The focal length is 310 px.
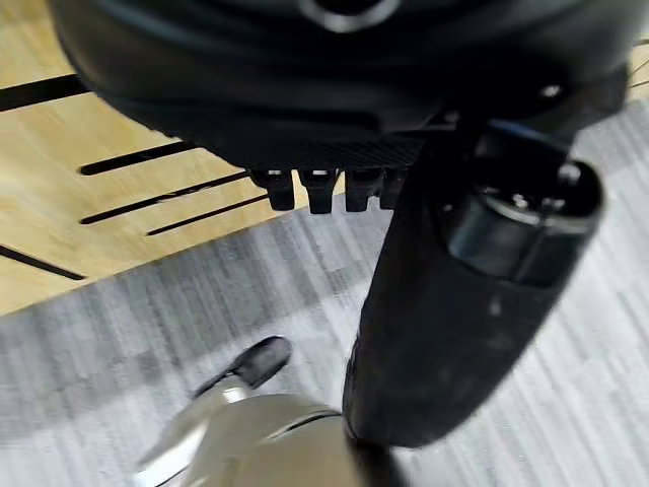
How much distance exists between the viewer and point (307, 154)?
71 mm

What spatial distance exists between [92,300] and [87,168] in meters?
0.45

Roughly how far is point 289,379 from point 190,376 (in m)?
0.19

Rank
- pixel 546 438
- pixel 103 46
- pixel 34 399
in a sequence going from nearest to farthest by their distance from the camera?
pixel 103 46, pixel 34 399, pixel 546 438

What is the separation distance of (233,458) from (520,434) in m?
0.76

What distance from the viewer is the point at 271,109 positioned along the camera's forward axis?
0.05 meters

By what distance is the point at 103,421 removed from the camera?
564mm

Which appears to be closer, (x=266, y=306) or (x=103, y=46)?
(x=103, y=46)

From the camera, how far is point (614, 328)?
851 millimetres

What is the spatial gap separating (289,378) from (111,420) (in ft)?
1.07

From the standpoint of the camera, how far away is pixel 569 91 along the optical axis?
0.157ft

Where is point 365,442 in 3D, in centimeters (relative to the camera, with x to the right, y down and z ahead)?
(1.0, 7.4, 12.4)

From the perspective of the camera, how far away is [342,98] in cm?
5.0

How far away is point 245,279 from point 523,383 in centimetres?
69.9

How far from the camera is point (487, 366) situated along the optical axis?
0.208ft

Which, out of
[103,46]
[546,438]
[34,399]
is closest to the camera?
[103,46]

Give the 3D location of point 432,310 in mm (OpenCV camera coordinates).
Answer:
(18, 10, 59)

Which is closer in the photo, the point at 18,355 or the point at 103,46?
the point at 103,46

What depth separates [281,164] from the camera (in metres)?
0.08

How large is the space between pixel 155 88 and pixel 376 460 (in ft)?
0.46

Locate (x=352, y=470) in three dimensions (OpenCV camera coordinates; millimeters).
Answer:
(5, 105, 154)

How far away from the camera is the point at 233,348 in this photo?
2.052 feet

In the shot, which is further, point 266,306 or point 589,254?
point 589,254
